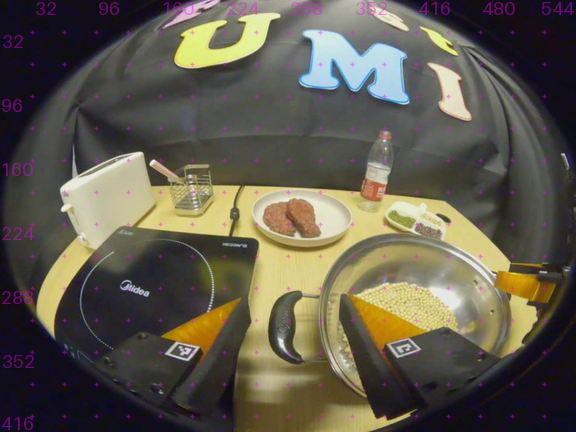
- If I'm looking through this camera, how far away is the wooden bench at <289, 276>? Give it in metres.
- The wooden bench at <289, 276> sits about 0.289 meters away.
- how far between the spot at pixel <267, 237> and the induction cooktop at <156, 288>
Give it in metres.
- About 0.238 meters apart.
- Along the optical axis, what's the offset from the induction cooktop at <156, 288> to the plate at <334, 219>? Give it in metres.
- The plate at <334, 219> sits 0.261 meters further back.
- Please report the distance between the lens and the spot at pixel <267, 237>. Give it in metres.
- About 0.375 meters from the camera.
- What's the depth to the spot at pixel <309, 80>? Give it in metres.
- That's 0.438 meters.
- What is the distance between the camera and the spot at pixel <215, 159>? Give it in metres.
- I'd estimate 0.557 meters.
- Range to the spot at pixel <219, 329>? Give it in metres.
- That's 0.091 meters.
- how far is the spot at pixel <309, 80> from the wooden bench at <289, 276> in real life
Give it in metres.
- The distance is about 0.596 meters.
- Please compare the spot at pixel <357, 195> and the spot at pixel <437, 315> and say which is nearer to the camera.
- It's the spot at pixel <437, 315>.
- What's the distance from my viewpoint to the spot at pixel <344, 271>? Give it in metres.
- Close to 0.191 meters.
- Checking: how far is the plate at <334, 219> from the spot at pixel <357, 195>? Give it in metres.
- The distance is about 0.205 meters.
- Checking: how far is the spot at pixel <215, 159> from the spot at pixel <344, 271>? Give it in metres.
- Around 0.543 meters, point to point.
